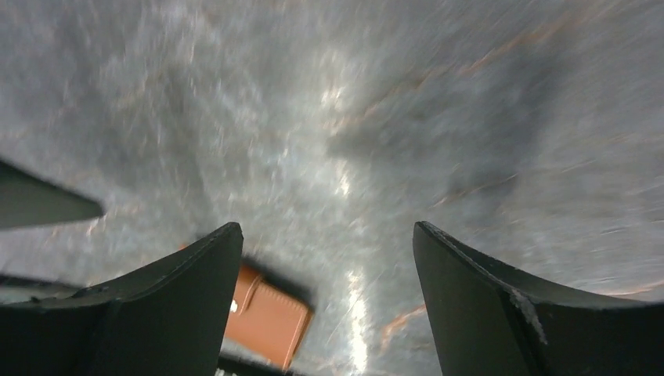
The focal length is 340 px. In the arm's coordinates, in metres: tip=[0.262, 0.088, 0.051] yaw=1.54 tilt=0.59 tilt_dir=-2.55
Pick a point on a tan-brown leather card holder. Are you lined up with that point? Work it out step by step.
Tan-brown leather card holder: at (268, 317)
Spot straight below the gripper: (357, 189)
Gap right in the image ≈ -0.058 m
Gap up in the image ≈ -0.103 m
Image right, in the arm's axes = (cos(yaw), sin(yaw)) = (cos(1.54), sin(1.54)) = (0.031, 1.000)
Image up, in the arm's axes = (-sin(yaw), cos(yaw)) = (-1.000, 0.031)
Move = gap right · image right + gap up · image up = -0.058 · (0.031, 1.000) + (-0.103) · (-1.000, 0.031) = (0.101, -0.061) m
Target = tip + move = (0.262, 0.088) + (0.101, -0.061) = (0.363, 0.027) m
Distance to move = √(0.101² + (-0.061)²) = 0.118 m
Lined up (within 0.02 m)? 0.118 ≥ 0.02, so no
